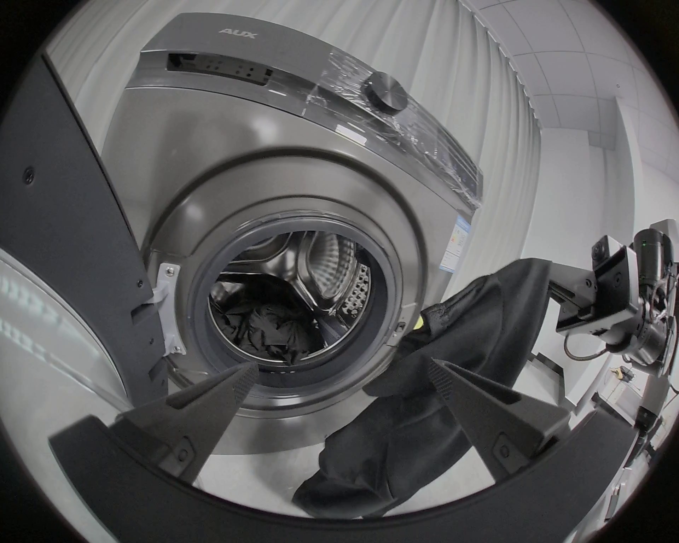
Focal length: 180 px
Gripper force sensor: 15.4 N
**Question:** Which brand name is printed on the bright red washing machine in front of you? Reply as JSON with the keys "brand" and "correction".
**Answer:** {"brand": "AUX", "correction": "The washing machine is grey, not bright red."}

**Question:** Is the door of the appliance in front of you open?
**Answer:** Yes, its door is open.

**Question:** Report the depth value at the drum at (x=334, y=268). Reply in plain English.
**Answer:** From the lens, the drum at (x=334, y=268) is about 607 millimetres away.

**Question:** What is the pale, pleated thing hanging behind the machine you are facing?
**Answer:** It is a curtain.

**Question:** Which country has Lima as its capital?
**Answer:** Peru

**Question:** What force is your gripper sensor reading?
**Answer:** 15.4 N

